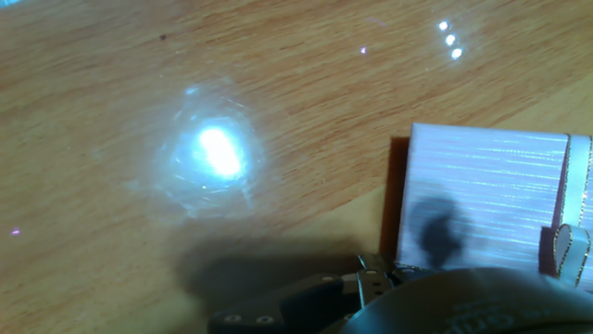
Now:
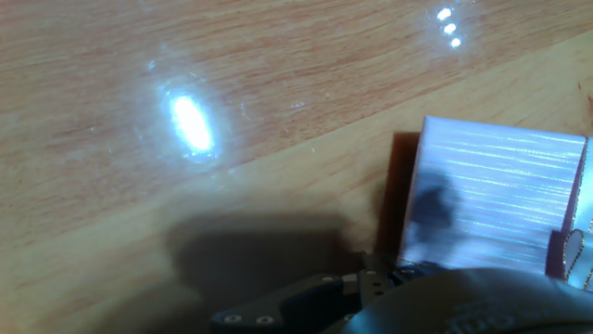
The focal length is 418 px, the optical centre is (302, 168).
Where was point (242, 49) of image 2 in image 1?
[330, 98]
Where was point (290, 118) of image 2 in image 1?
[379, 157]
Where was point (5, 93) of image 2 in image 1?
[125, 162]
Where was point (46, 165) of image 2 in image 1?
[167, 225]
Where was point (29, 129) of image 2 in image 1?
[149, 193]
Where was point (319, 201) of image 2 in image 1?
hidden
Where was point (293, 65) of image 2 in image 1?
[377, 107]
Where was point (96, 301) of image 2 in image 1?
out of view
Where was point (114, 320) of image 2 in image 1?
out of view
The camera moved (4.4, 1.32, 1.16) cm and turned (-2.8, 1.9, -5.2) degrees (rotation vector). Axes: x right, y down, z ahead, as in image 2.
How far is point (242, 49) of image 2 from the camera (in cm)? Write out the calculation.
Match in image 1: (330, 98)
Lens distortion: small
Corrected for the turn = (330, 98) rotated by (2.8, -1.9, 5.2) degrees = (324, 79)
Parallax in x = 324 - 242 = 82 px
Pixels from centre = 324 - 302 = 22 px
Depth = (focal length × move right - pixels from centre × move ahead) / parallax = (418 × 4.4 - 22 × 1.16) / 82 = (1839.2 - 25.52) / 82 = 1813.68 / 82 = 22.1 cm
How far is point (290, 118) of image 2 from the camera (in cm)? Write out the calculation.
Match in image 1: (379, 157)
Lens distortion: small
Corrected for the turn = (379, 157) rotated by (2.8, -1.9, 5.2) degrees = (367, 143)
Parallax in x = 367 - 290 = 77 px
Pixels from centre = 367 - 302 = 65 px
Depth = (focal length × move right - pixels from centre × move ahead) / parallax = (418 × 4.4 - 65 × 1.16) / 77 = (1839.2 - 75.4) / 77 = 1763.8 / 77 = 22.9 cm
